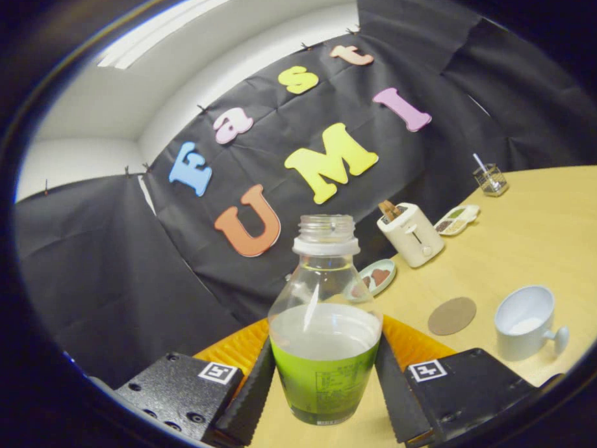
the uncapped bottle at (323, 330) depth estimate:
3.4in
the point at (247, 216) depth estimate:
36.8in
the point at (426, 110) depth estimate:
27.7in
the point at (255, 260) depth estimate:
36.6in
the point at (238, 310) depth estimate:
36.6in
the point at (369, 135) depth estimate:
31.0in
